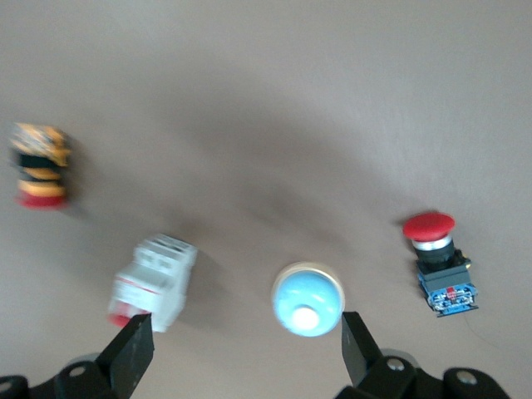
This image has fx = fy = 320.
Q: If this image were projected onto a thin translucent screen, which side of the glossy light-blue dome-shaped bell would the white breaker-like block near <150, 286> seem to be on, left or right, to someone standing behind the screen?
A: Right.
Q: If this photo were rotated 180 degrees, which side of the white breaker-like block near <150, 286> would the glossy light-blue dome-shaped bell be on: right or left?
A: Left.
